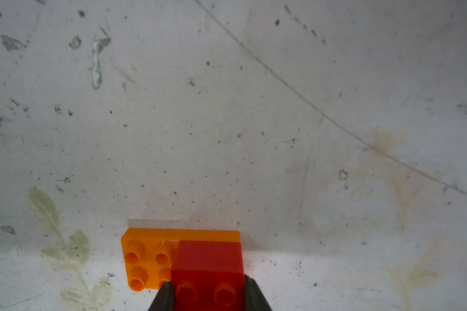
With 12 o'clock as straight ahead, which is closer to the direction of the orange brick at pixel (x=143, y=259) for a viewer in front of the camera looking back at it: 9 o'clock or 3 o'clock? 3 o'clock
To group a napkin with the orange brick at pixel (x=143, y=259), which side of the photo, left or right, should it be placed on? left
